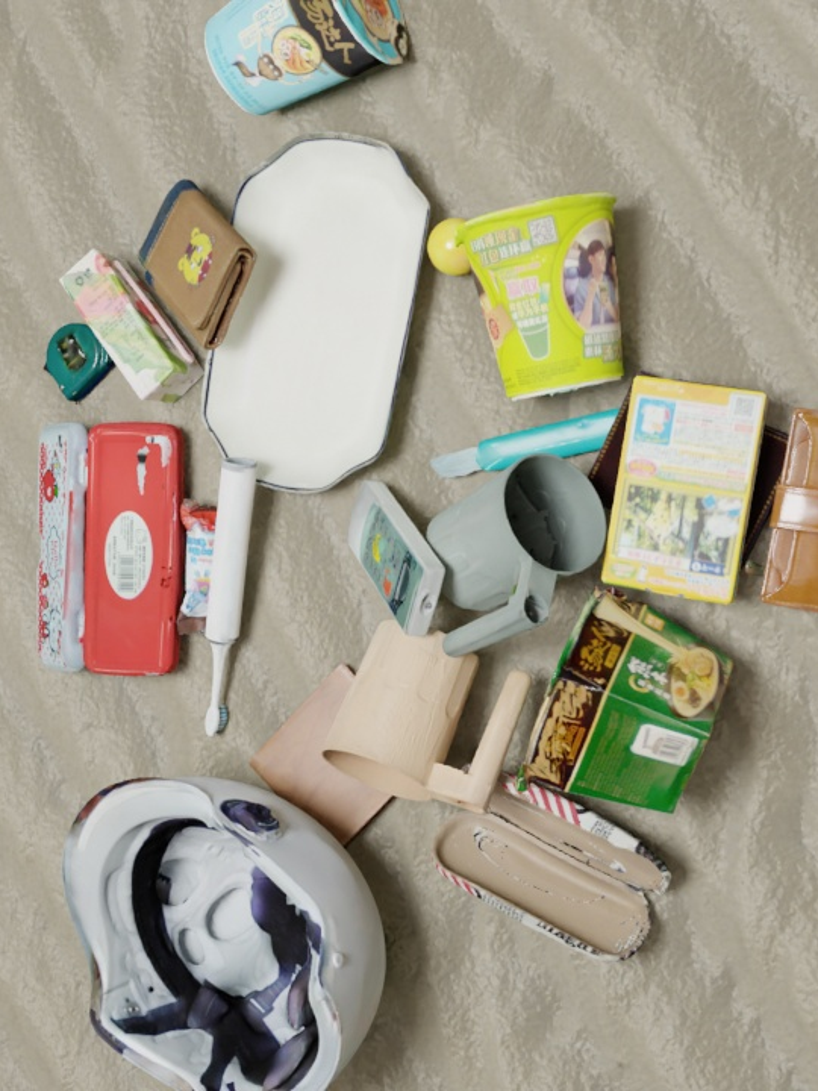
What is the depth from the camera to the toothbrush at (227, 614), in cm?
106.0
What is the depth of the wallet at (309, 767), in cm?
104.9
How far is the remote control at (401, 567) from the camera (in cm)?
98.2
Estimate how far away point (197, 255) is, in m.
1.034
